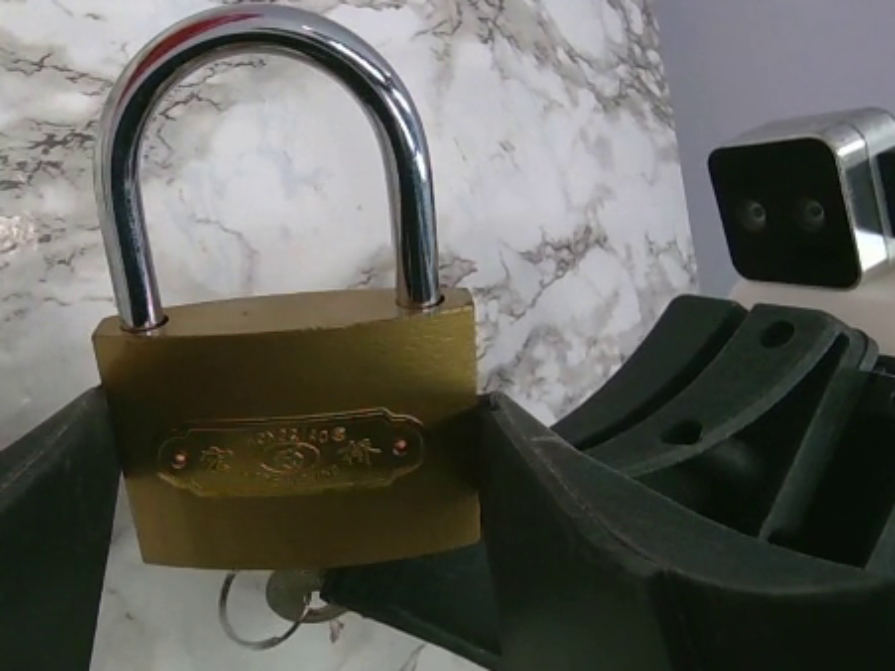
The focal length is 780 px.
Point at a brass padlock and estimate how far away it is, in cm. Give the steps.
Location: (294, 429)
Opposite edges: (272, 5), (292, 567)
Apparent span = √((292 - 272)² + (567 - 5)²) = 562 px
True span ≈ 9.6 cm
Distance from the camera = focal length × true span / apparent span = 780 × 9.6 / 562 = 13.3 cm
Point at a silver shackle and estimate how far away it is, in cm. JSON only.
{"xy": [272, 28], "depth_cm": 11.8}
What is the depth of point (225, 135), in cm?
22.6
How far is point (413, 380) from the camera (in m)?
0.13
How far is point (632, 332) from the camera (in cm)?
44.3
